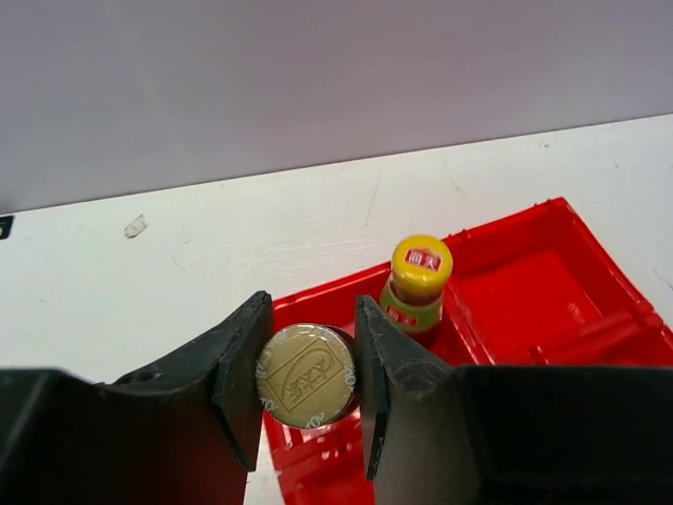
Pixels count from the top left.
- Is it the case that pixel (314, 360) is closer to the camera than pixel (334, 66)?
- yep
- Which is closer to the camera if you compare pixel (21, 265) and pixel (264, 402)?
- pixel (264, 402)
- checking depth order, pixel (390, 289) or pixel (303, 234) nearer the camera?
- pixel (390, 289)
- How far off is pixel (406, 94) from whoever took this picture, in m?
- roughly 0.441m
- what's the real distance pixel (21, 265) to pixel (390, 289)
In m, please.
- roughly 0.444m
